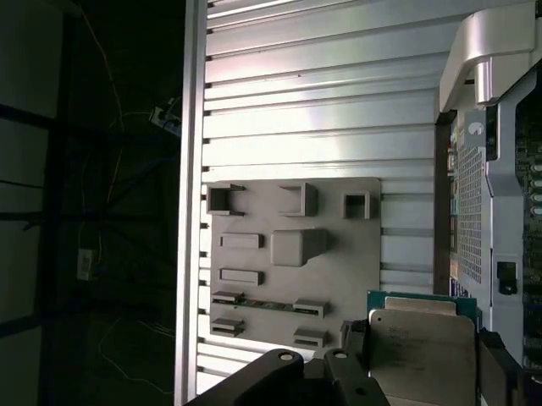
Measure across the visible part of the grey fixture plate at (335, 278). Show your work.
True size ≈ 19.1 cm
Opposite edges: (211, 263), (379, 261)
Size in the image = √((379 - 211)² + (263 - 261)²) = 168 px
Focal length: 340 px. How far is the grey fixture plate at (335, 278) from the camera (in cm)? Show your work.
Depth = focal length · true size / size in the image = 340 · 19.1 / 168 = 38.7 cm
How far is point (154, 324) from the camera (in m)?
1.375
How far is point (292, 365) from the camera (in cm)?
12.0
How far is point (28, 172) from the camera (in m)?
1.473
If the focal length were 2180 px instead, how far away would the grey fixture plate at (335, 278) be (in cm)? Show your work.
Depth = focal length · true size / size in the image = 2180 · 19.1 / 168 = 247.8 cm
